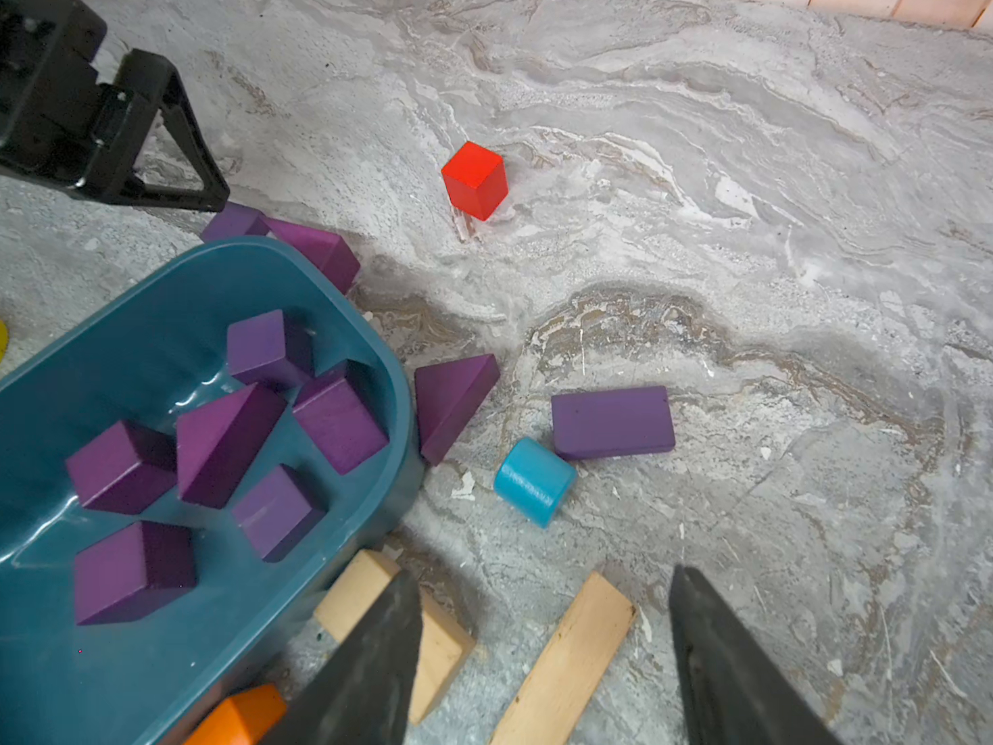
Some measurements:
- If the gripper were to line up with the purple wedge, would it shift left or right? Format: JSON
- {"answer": "left"}
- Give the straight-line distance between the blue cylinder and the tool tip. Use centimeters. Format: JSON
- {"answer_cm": 11.3}
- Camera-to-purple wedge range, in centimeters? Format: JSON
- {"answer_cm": 22.7}
